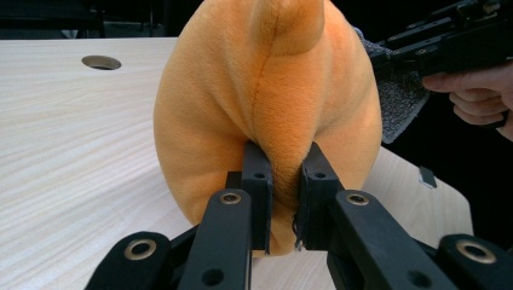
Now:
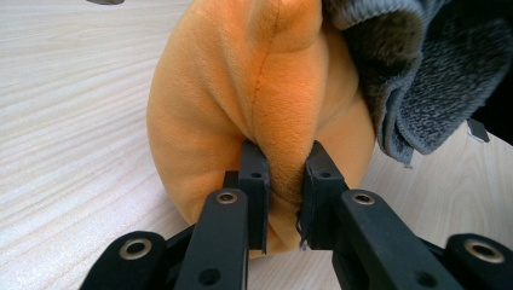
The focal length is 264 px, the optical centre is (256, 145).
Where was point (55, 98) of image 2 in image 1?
[63, 160]
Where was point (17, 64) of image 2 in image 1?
[30, 130]
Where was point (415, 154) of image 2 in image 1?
hidden
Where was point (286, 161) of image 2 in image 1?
moved
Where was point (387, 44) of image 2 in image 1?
moved
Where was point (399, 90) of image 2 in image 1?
moved
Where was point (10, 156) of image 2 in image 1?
[26, 216]
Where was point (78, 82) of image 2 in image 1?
[83, 145]
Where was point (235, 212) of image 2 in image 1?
on the gripper
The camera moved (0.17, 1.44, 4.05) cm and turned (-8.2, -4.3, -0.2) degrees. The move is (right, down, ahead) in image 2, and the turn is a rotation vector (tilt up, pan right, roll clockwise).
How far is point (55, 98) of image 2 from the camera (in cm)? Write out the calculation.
In image 1: (63, 160)
Lens distortion: small
Corrected for the turn = (63, 160) rotated by (8.2, 4.3, 0.2) degrees = (92, 122)
Shift in x = 92 - 55 = 37 px
Pixels from centre = 92 - 256 = -164 px
Depth = (focal length * move right - pixels from centre * move ahead) / shift = (264 * 0.17 - (-164) * 4.05) / 37 = (44.88 - (-664.2)) / 37 = 709.08 / 37 = 19.2 cm
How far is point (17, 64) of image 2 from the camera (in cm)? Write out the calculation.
In image 1: (30, 130)
Lens distortion: small
Corrected for the turn = (30, 130) rotated by (8.2, 4.3, 0.2) degrees = (59, 93)
Shift in x = 59 - 17 = 42 px
Pixels from centre = 59 - 256 = -197 px
Depth = (focal length * move right - pixels from centre * move ahead) / shift = (264 * 0.17 - (-197) * 4.05) / 42 = (44.88 - (-797.85)) / 42 = 842.73 / 42 = 20.1 cm
